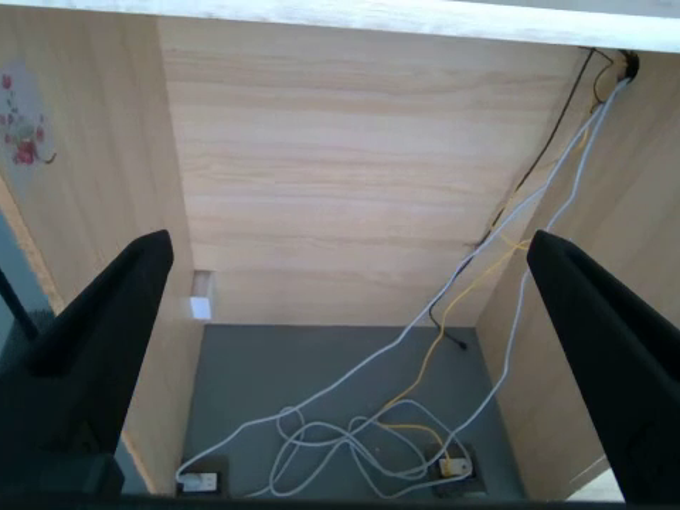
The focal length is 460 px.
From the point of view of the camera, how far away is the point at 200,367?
116.6cm

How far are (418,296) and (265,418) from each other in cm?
48.2

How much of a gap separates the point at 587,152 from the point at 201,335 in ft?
3.057

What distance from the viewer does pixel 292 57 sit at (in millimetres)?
783

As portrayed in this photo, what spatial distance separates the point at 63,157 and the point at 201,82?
1.358ft

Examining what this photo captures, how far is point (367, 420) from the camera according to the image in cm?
113.0

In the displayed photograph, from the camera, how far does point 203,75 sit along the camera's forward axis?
2.585 ft

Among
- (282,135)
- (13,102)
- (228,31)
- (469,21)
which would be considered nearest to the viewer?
(469,21)

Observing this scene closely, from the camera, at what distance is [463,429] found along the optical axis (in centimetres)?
114.5

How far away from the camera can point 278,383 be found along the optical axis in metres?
1.167

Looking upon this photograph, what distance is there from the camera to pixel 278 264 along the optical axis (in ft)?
3.641

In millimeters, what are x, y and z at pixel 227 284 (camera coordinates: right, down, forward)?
(-271, 72, 1144)

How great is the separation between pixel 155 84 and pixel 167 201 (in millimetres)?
193

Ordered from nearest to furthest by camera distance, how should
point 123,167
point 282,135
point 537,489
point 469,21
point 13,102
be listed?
point 469,21
point 13,102
point 123,167
point 282,135
point 537,489

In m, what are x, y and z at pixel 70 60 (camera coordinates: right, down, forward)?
(-0.251, -0.181, 0.440)

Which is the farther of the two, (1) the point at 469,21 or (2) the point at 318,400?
(2) the point at 318,400

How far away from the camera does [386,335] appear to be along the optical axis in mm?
1287

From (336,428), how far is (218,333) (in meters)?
0.386

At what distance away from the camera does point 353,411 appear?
114.2 centimetres

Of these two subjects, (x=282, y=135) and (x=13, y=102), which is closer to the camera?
(x=13, y=102)

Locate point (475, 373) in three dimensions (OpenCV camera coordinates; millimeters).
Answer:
(347, 307, 1244)

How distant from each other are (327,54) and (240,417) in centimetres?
80.1

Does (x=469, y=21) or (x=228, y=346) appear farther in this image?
(x=228, y=346)
